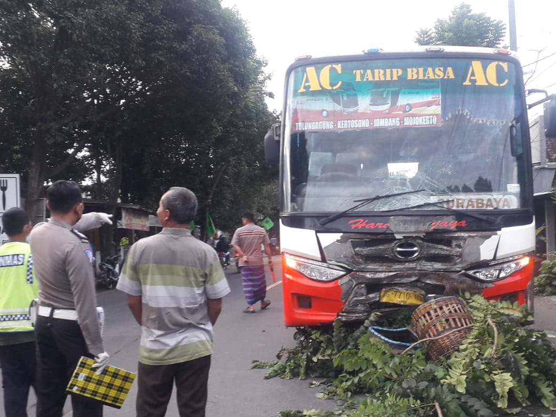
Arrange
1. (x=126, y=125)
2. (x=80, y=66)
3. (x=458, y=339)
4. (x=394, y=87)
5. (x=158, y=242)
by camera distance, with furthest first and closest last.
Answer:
(x=126, y=125) → (x=80, y=66) → (x=394, y=87) → (x=458, y=339) → (x=158, y=242)

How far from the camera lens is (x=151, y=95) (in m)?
17.9

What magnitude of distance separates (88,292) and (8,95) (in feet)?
47.2

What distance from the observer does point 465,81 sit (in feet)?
20.3

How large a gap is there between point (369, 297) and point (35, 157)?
12.7 m

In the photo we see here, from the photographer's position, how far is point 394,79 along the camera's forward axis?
626 centimetres

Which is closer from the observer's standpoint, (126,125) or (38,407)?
(38,407)

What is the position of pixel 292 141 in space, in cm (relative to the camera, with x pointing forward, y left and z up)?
(637, -14, 65)

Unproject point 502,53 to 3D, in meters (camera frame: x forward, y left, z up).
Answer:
(6.27, -2.18, 1.51)

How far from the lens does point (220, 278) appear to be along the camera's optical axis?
4014 millimetres

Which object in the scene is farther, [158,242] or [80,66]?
[80,66]

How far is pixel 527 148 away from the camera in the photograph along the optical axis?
20.0 ft

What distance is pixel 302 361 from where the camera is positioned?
6291 mm

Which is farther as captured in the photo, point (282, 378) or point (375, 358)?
point (282, 378)

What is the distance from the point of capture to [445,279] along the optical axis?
5.60 metres

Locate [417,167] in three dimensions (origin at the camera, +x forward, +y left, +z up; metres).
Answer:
(6.06, -1.30, 0.39)

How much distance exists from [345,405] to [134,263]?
6.93 feet

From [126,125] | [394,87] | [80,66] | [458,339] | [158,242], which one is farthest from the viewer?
[126,125]

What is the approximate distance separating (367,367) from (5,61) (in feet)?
40.9

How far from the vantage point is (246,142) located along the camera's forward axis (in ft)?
91.0

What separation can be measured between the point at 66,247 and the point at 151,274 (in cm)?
55

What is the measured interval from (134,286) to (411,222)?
271 centimetres

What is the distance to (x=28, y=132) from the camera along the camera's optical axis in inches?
718
